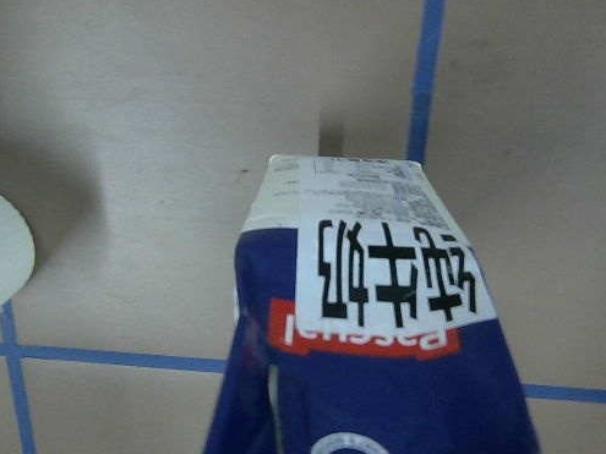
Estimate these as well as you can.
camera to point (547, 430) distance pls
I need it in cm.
about 36.0 centimeters
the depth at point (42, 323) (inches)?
about 14.3 inches
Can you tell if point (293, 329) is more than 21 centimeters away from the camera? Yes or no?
no
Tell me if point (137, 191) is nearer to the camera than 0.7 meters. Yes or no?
yes
